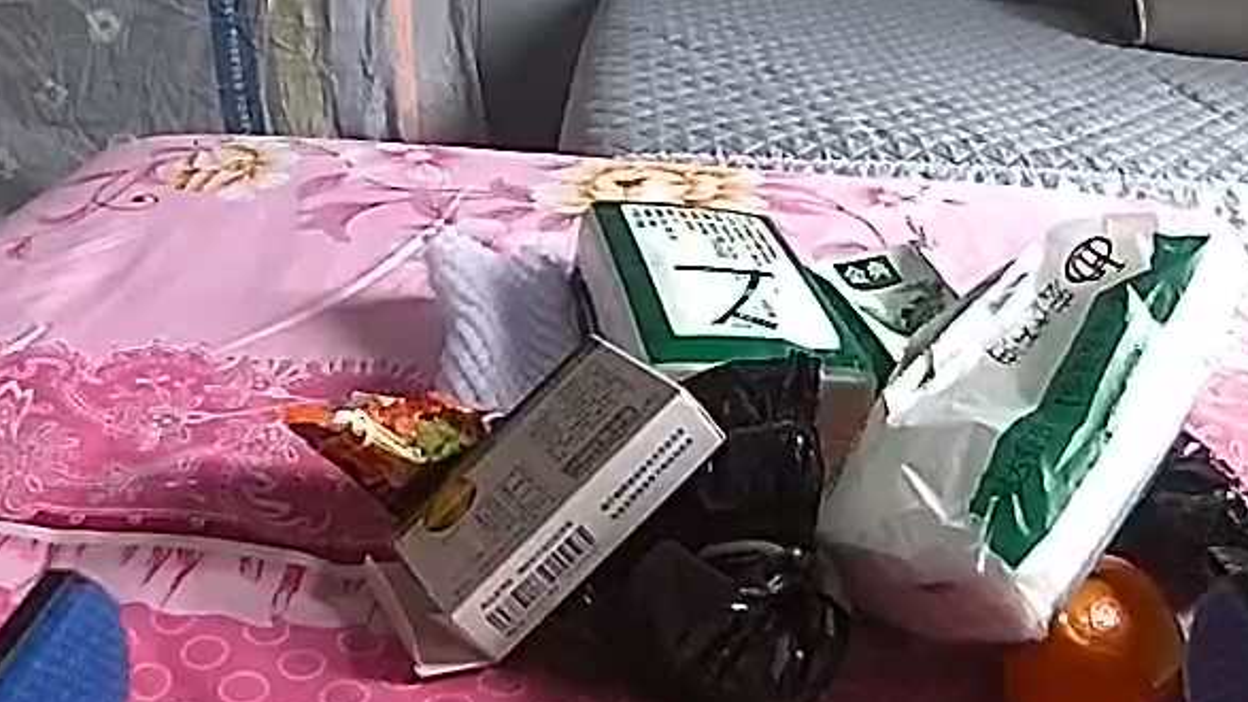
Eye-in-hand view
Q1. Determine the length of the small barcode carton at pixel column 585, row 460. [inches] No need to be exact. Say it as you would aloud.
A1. Four inches

